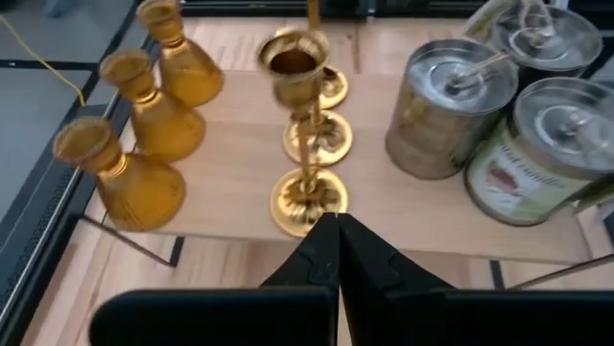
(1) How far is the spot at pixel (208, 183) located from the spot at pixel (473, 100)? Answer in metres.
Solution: 0.227 m.
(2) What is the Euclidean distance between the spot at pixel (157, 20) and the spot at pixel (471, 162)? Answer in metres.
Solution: 0.295 m.
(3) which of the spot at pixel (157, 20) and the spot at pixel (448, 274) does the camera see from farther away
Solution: The spot at pixel (448, 274).
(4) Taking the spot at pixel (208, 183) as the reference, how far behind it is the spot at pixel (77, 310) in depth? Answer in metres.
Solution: 0.086 m.
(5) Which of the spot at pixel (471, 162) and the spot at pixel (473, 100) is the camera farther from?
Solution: The spot at pixel (471, 162).
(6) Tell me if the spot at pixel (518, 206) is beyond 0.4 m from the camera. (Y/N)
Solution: N.
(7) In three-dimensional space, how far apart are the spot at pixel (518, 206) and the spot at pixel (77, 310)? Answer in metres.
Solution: 0.483 m.
